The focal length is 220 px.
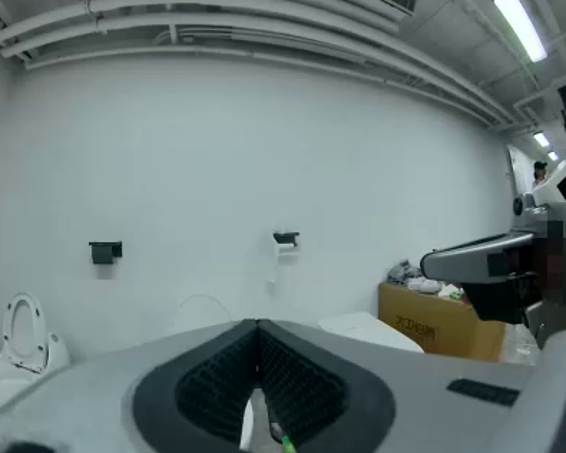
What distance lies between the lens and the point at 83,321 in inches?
40.27

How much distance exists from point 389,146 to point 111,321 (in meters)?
2.61

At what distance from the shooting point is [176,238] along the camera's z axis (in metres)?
1.26

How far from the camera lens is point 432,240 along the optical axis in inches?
78.43

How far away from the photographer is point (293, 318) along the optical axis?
149.1 centimetres

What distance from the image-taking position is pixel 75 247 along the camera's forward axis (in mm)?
1029

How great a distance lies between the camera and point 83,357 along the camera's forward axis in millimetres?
996

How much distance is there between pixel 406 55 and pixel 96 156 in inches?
105.41

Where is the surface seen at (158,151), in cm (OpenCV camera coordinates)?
(-81.3, -49.7, 122.9)

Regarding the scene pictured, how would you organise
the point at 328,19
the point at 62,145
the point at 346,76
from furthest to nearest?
the point at 346,76 → the point at 328,19 → the point at 62,145

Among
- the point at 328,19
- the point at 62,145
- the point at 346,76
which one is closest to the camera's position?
the point at 62,145

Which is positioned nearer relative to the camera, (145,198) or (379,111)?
(145,198)

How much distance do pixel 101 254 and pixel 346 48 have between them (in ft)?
7.72

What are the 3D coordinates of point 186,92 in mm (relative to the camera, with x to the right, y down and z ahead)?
(-675, -974, 1301)

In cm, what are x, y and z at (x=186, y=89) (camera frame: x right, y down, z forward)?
(-67.7, -100.0, 130.1)

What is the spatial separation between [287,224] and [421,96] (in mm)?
2316

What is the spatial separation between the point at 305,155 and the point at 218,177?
2.188ft

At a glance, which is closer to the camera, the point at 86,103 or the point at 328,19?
the point at 86,103

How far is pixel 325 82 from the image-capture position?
168.4cm

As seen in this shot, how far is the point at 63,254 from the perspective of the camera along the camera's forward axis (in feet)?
3.27

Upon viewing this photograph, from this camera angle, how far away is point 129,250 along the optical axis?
3.796 ft

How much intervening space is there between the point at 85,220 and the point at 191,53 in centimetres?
148.6

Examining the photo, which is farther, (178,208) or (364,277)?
(364,277)
